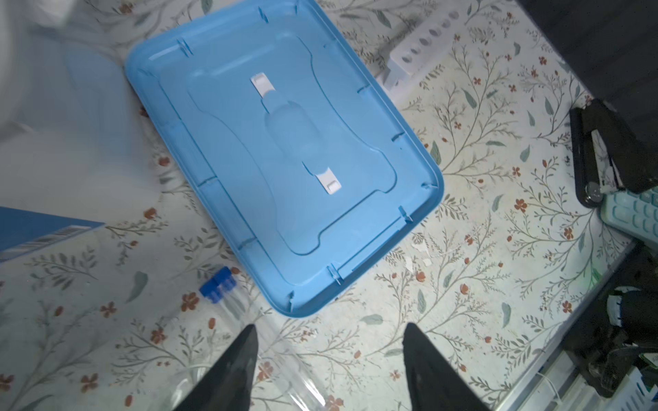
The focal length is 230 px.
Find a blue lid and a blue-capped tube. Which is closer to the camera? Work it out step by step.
Blue lid: pixel (284, 160), depth ~ 26.6 cm
Blue-capped tube: pixel (236, 309), depth ~ 22.9 cm
Comparison: 22.9 < 26.6
Closer to the camera: blue-capped tube
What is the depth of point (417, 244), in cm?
27.8
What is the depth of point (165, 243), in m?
0.232
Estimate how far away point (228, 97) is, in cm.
27.1
